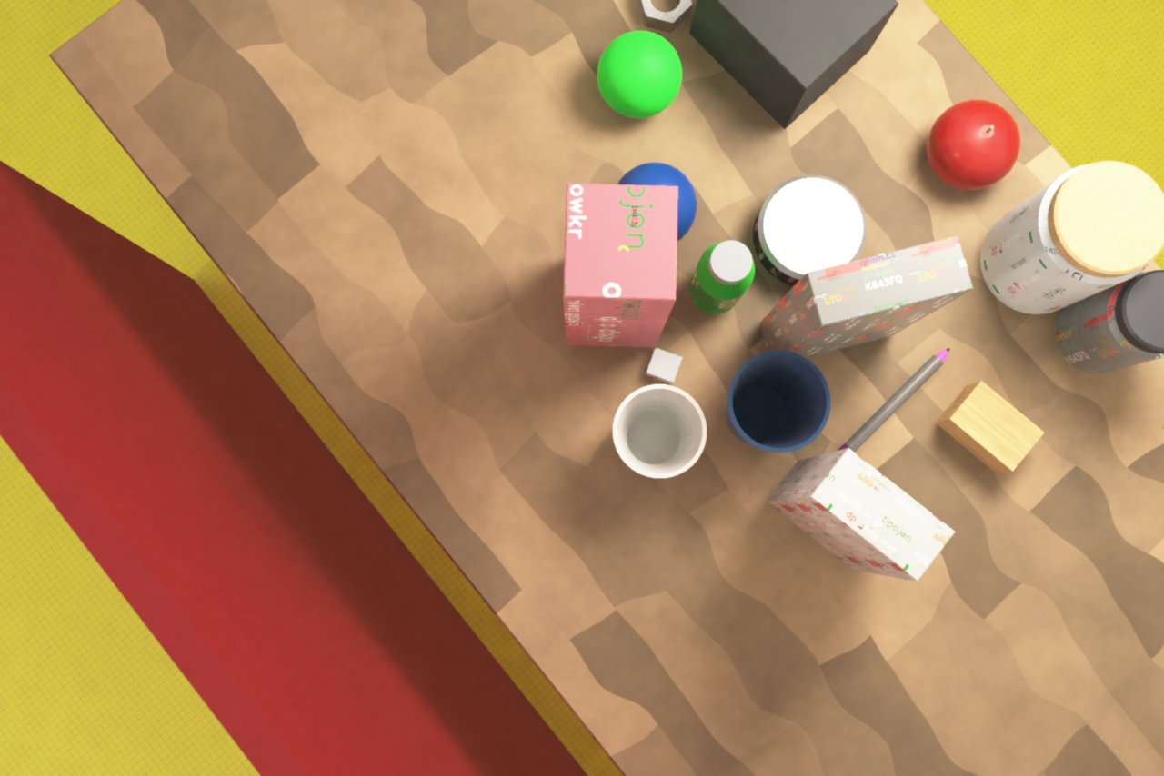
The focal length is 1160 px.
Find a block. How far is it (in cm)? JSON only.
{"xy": [989, 427], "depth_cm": 88.4}
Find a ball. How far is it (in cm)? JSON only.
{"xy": [639, 74], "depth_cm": 88.5}
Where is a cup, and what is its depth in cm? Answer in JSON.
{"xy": [659, 431], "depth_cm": 91.5}
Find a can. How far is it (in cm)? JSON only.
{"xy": [808, 227], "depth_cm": 90.2}
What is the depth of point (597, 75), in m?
0.911
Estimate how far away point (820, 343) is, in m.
0.839
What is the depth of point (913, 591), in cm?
90.6
